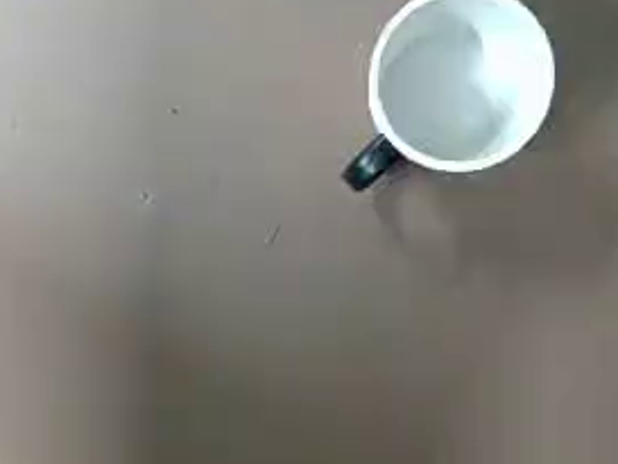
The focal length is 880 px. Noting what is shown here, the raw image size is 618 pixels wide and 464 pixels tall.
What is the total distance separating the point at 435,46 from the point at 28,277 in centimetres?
29.4

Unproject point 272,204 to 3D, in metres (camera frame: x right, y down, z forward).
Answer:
(-0.023, -0.016, 0.554)

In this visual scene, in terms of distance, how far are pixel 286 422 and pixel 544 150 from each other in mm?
235

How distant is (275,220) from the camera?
0.555 meters

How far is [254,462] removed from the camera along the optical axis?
0.564 m

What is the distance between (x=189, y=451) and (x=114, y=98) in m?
0.232

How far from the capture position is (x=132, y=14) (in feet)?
1.797

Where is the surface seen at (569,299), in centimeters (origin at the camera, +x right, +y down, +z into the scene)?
(16.3, 4.3, 55.6)

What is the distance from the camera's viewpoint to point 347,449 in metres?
0.563

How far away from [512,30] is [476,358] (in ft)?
0.661

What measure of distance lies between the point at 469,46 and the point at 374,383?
216mm

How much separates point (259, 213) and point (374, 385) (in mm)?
132

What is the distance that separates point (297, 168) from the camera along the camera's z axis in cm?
55.2

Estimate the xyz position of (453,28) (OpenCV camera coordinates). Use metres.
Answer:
(0.085, -0.119, 0.533)

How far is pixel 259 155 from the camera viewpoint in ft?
1.812

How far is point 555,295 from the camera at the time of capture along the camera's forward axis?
55.6cm

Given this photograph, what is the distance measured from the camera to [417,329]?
558 millimetres

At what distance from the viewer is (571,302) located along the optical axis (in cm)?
55.6
